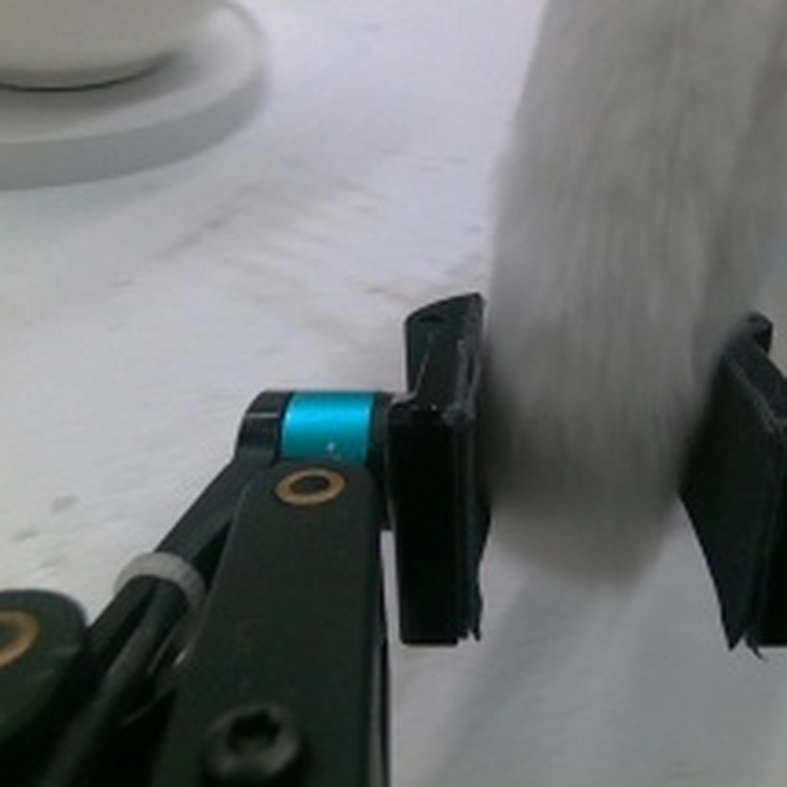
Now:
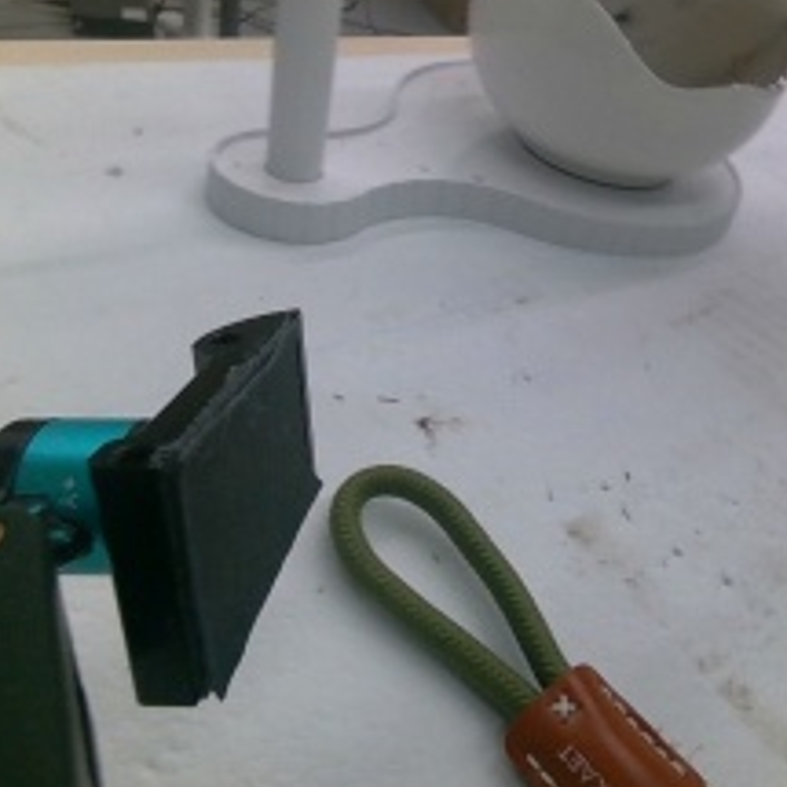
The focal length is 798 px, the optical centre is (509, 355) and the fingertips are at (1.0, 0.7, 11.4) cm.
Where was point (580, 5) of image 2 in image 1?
out of view
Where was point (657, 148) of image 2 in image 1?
[108, 20]
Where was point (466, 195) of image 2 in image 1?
out of view
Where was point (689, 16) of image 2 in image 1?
out of view
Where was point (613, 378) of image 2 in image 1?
[60, 360]
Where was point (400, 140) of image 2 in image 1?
out of view
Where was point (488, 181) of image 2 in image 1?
out of view
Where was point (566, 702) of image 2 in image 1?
out of view
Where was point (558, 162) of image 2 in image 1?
out of view
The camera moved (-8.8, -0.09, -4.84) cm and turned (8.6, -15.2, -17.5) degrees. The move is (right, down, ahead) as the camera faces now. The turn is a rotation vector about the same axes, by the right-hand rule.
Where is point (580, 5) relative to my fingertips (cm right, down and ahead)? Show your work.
Same point in image 1: out of view, so can't triangulate
Depth ~ 27.5 cm
Right of the camera = (x - centre x) * depth / focal length = (580 - 509) * 27.5 / 798 = 2.4 cm
Down from the camera = (y - centre y) * depth / focal length = (5 - 355) * 27.5 / 798 = -12.1 cm
From the fingertips = (right, down, depth) - fingertips = (2.4, -12.1, 27.5) - (1.0, 0.7, 11.4) = (1.4, -12.8, 16.1) cm
If I closed now, would that point be between the fingertips? no
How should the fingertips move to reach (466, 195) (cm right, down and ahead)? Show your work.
Same point in image 1: out of view, so can't triangulate
Depth ~ 31.2 cm
Right of the camera = (x - centre x) * depth / focal length = (466 - 509) * 31.2 / 798 = -1.7 cm
Down from the camera = (y - centre y) * depth / focal length = (195 - 355) * 31.2 / 798 = -6.3 cm
From the fingertips = (right, down, depth) - fingertips = (-1.7, -6.3, 31.2) - (1.0, 0.7, 11.4) = (-2.7, -7.0, 19.8) cm
If I closed now, would that point be between the fingertips? no
